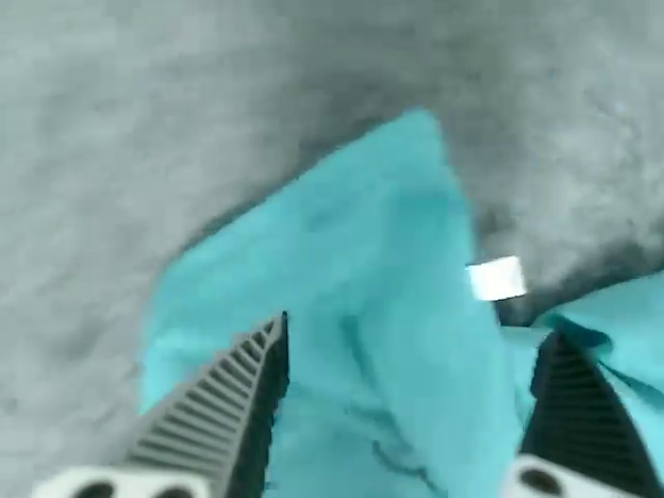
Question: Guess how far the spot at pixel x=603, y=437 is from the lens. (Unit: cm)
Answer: 8.1

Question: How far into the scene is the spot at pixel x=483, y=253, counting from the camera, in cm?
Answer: 17.5

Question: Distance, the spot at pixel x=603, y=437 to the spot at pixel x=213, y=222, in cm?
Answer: 13.7

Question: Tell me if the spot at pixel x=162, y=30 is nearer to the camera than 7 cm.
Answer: no

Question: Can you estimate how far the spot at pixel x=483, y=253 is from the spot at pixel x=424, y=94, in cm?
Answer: 6.2

